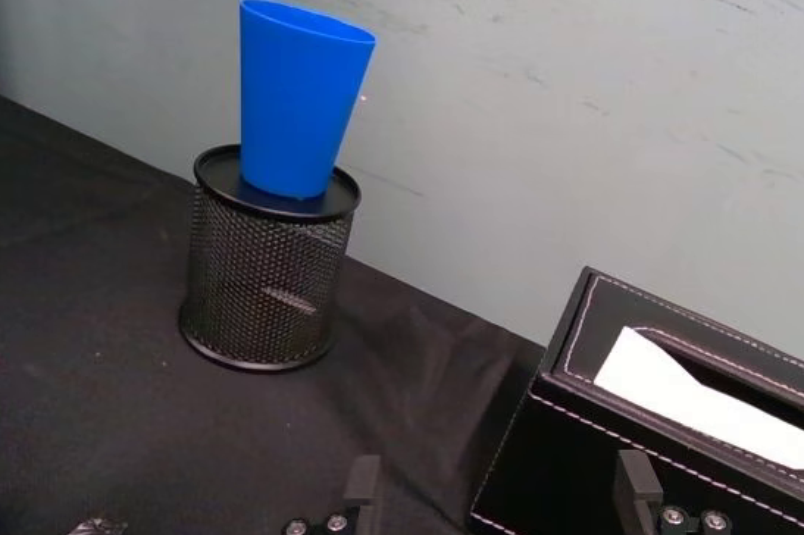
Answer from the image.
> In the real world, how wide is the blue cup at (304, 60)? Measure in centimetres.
5.1 cm
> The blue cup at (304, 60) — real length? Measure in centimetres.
9.5 cm
